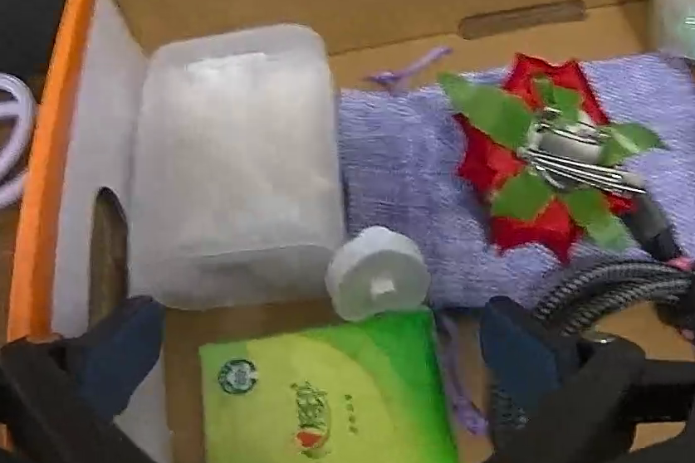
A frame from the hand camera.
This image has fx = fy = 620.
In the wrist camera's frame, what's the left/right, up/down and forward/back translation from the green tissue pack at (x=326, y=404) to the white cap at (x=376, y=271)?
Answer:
Right 13 millimeters, up 34 millimeters, forward 10 millimeters
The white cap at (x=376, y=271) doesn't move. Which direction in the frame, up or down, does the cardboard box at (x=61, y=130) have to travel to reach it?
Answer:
Down
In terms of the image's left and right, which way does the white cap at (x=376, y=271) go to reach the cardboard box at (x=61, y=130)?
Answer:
Left
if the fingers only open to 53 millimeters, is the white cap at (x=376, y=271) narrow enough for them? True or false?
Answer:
True
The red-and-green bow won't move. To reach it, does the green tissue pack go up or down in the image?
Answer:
Up
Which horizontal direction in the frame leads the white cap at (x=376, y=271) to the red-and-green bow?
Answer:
Right
